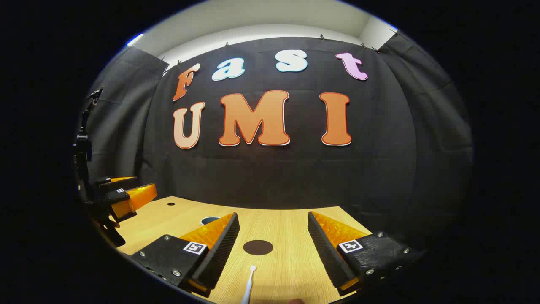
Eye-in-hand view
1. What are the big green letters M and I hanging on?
They're orange, and they hang on a black curtain.
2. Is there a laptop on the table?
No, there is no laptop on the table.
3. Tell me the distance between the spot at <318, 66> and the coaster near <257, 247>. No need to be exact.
Between the spot at <318, 66> and the coaster near <257, 247>, the distance is 0.95 metres.
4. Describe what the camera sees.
A fisheye view shows a light wooden table with dark round spots on it and a slim, pale stick-like item near the front. Black gripper fingers with orange parts and square markers reach in from the bottom, and a similar device is at the left. Behind the table, a dark curtain carries colourful letters spelling "Fast UMI".
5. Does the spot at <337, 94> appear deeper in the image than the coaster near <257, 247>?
yes
